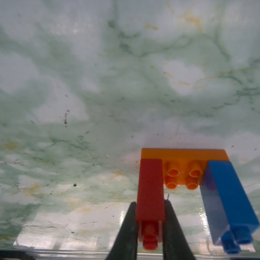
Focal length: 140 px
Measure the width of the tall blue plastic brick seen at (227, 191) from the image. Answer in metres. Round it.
0.03 m
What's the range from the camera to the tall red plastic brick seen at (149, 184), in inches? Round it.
3 in
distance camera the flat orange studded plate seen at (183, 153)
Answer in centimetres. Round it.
10 cm
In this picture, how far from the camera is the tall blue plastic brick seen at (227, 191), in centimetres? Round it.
8 cm
